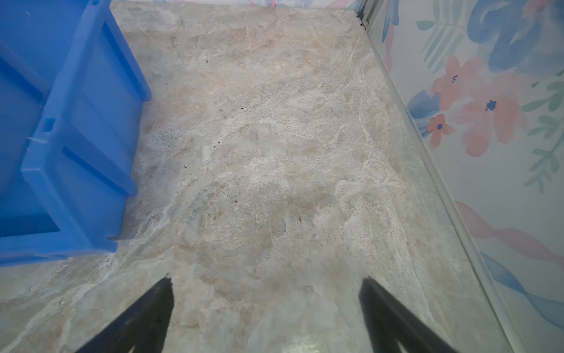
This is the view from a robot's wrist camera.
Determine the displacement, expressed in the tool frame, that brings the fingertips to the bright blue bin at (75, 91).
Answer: left by 143 mm, up by 74 mm, forward by 99 mm
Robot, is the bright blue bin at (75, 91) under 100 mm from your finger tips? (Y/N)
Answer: N
